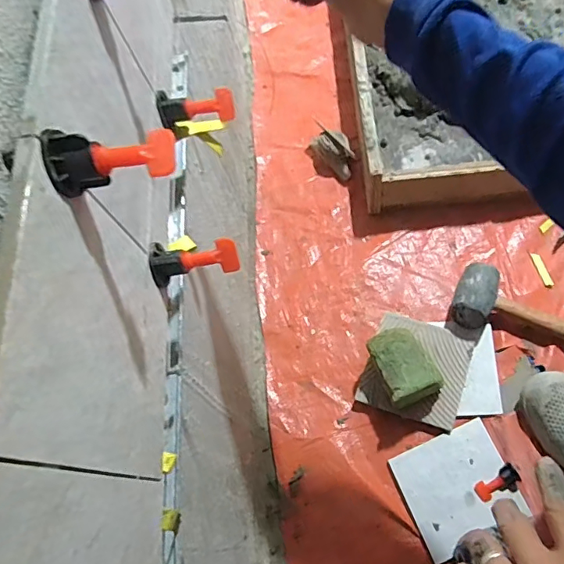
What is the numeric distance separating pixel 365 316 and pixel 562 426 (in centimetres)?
33.0

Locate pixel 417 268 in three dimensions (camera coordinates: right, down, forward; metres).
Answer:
(0.233, -0.021, 0.776)

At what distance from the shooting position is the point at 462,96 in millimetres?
333

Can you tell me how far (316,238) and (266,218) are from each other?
9.6 centimetres

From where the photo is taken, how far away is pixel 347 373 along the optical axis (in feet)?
2.350

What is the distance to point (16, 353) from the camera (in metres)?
0.216

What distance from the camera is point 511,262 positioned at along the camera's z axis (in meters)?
0.751

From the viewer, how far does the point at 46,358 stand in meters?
0.233

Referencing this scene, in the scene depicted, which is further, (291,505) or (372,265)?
(372,265)

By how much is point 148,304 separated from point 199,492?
0.214 m

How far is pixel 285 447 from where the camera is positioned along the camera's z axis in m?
0.678

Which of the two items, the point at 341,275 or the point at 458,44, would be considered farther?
the point at 341,275

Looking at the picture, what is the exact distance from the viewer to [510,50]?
0.993 feet

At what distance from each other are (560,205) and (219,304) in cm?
41.4

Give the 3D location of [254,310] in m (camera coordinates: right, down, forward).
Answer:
(-0.035, 0.050, 0.776)

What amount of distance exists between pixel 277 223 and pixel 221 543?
525mm

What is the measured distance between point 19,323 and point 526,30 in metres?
1.078

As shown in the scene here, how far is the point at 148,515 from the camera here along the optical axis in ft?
0.960

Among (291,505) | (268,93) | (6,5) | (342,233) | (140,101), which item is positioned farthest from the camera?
(268,93)

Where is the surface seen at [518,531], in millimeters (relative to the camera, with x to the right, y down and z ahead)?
(145, 153, 257)

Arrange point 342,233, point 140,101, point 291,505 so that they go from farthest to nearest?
point 342,233 → point 291,505 → point 140,101

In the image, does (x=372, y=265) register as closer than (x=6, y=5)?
No

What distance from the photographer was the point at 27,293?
23.0 centimetres
